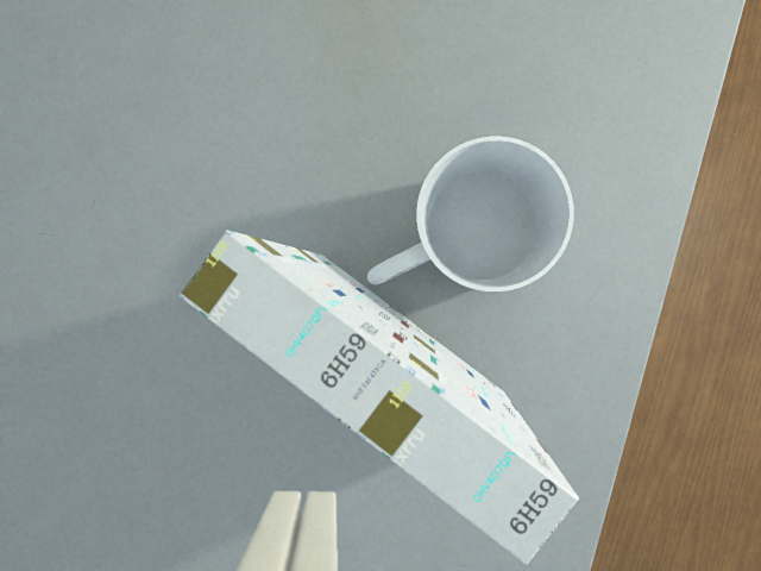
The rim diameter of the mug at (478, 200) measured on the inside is 8.1 centimetres.
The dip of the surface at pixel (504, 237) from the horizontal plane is 0°.
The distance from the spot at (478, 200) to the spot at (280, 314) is 22.0 centimetres.
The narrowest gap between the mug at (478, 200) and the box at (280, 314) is 0.7 centimetres.
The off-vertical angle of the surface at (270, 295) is 90°.
